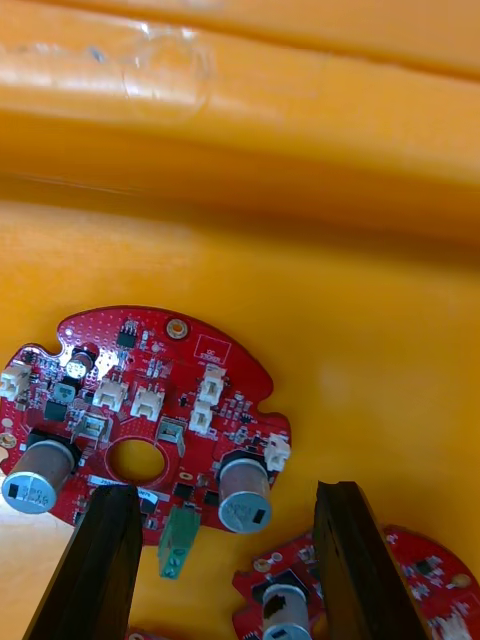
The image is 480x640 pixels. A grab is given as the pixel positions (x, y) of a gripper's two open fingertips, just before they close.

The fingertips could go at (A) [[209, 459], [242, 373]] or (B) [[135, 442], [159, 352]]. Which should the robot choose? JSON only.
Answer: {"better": "B", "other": "misses"}

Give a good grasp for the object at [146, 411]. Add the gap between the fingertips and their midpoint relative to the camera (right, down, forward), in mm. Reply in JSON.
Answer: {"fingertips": [[118, 430], [144, 354]], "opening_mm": 28, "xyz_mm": [-30, 26, 120]}

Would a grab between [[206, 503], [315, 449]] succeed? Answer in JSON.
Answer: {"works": true}

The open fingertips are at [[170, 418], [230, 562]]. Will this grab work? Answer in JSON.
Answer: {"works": false, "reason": "slips"}

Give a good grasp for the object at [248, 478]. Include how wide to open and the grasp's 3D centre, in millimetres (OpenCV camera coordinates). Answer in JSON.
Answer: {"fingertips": [[176, 455], [308, 498]], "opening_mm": 47, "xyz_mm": [5, 55, 128]}

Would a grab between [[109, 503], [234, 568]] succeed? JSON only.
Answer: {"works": true}

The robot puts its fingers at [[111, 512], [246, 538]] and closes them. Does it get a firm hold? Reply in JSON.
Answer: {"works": true}

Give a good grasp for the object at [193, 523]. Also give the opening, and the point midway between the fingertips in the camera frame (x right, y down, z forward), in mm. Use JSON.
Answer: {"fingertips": [[134, 517], [218, 548]], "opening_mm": 32, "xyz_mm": [-18, 78, 136]}

